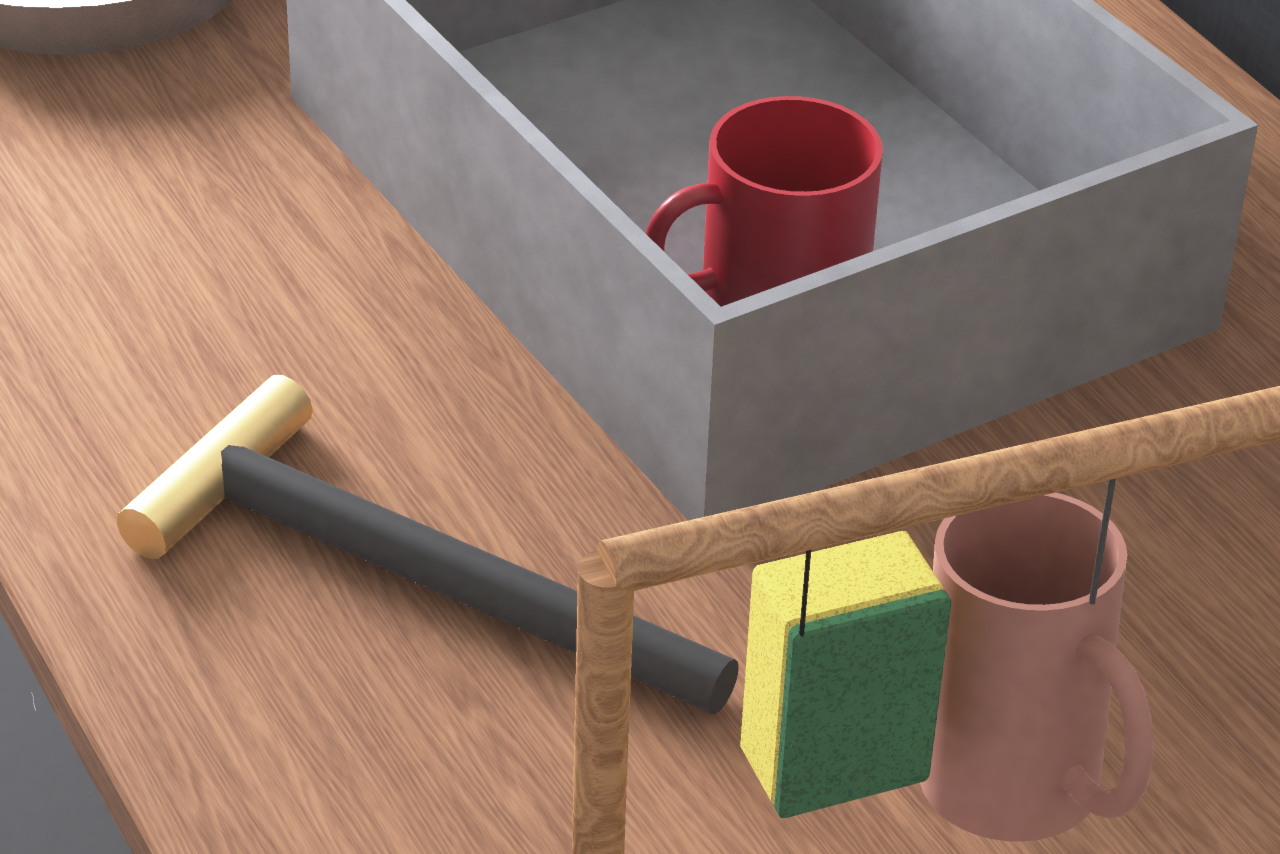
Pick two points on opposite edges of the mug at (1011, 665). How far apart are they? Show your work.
True size ~ 7.1 cm
Opposite edges: (944, 661), (1136, 673)
Apparent size = sqrt((1136 - 944)**2 + (673 - 661)**2) = 192 px
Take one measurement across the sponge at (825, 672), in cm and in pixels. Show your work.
True size ~ 6.7 cm
Opposite edges: (746, 667), (941, 681)
Apparent size = sqrt((941 - 746)**2 + (681 - 667)**2) = 196 px
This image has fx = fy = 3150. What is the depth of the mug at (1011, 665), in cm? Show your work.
Depth = focal length * true size / apparent size = 3150 * 7.1 / 192 = 116.5 cm
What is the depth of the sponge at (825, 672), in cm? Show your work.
Depth = focal length * true size / apparent size = 3150 * 6.7 / 196 = 107.7 cm
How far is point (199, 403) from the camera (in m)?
1.47
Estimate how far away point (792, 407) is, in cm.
138.8
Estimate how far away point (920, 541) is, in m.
1.41
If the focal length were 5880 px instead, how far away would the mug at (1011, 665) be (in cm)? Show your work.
Depth = focal length * true size / apparent size = 5880 * 7.1 / 192 = 217.4 cm
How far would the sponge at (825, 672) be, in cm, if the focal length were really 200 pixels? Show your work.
Depth = focal length * true size / apparent size = 200 * 6.7 / 196 = 6.8 cm
